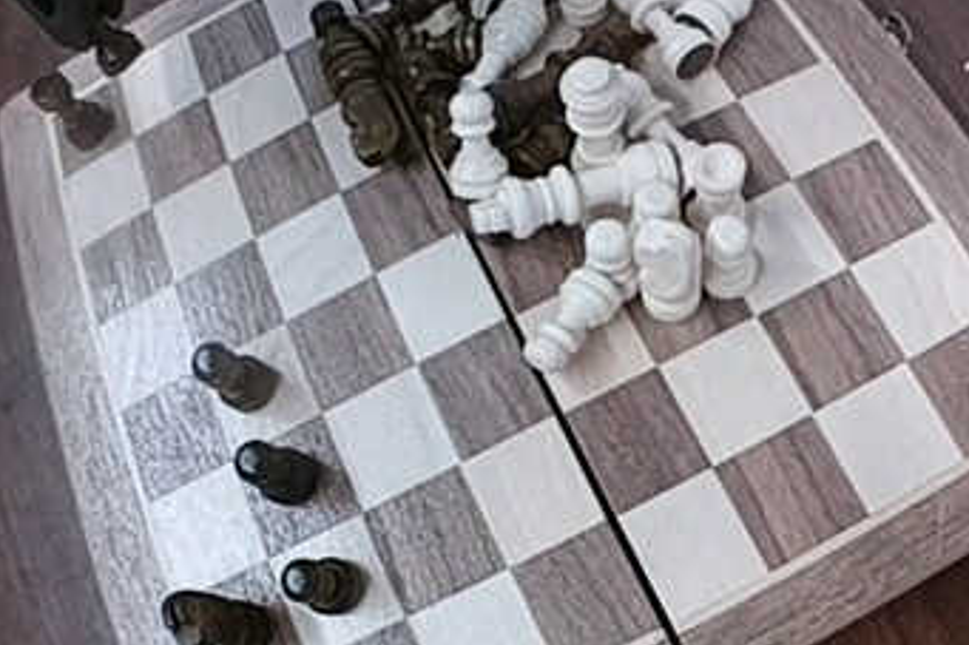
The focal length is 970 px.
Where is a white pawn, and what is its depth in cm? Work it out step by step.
Position in the image: (478, 171)
Endpoints: (478, 92), (478, 197)
Apparent size = 197 - 92 = 105 px
Physical size ≈ 2.8 cm
Distance from the camera = focal length * physical size / apparent size = 970 * 2.8 / 105 = 25.9 cm
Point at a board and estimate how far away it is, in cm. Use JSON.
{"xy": [615, 535], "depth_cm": 24.0}
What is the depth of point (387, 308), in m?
0.268
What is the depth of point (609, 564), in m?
0.237
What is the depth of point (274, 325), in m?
0.271
